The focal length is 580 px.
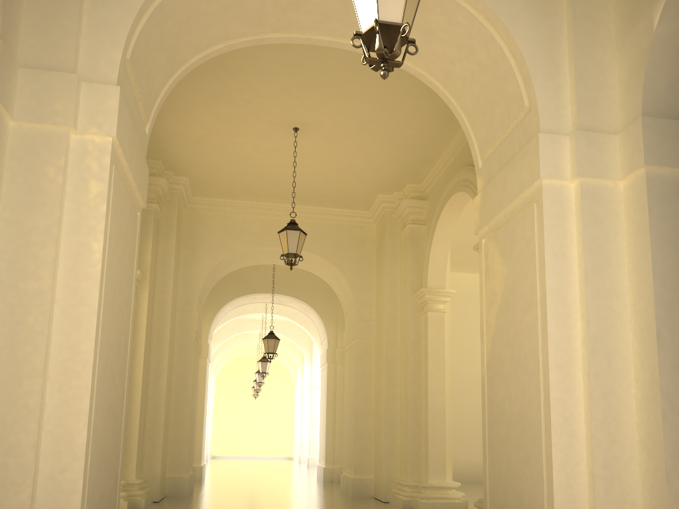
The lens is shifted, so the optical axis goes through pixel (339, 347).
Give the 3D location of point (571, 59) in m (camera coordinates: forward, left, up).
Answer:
(5.27, -2.11, 2.61)

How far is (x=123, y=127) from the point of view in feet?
15.5

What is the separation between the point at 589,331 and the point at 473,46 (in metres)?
3.08

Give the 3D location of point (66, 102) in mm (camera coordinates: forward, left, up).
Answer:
(4367, 2052, 1841)

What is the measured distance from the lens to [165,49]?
5507 millimetres

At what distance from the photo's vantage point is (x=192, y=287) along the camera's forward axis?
12.9 meters

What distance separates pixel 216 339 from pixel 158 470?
15.4m

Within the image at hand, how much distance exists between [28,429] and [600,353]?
4.43 meters

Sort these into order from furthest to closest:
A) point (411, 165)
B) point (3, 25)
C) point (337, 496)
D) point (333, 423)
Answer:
point (333, 423) → point (337, 496) → point (411, 165) → point (3, 25)

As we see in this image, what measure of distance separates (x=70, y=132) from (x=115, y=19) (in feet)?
3.46

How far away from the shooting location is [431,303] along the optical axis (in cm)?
1157

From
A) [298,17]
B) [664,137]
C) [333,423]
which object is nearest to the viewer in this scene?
[664,137]

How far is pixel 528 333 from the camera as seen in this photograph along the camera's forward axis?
17.2 ft

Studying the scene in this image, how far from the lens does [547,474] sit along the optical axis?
189 inches

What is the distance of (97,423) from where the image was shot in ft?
14.6

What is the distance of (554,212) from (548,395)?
5.27ft

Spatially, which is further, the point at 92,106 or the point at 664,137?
the point at 664,137

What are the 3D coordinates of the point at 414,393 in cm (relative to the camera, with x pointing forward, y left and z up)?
(1159, -150, -92)

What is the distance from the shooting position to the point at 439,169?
11.3 meters

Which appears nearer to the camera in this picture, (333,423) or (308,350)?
(333,423)

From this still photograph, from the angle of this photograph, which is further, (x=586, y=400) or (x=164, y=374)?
(x=164, y=374)

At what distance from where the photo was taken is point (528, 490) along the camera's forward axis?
5.10 meters

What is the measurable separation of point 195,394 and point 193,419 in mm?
617
